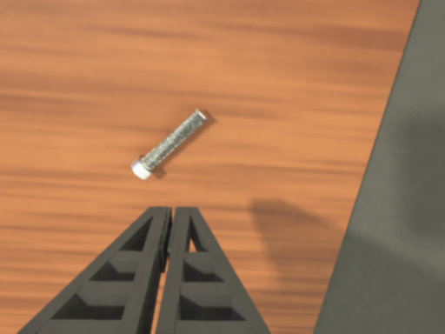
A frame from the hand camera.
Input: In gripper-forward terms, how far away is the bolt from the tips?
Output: 1.5 in
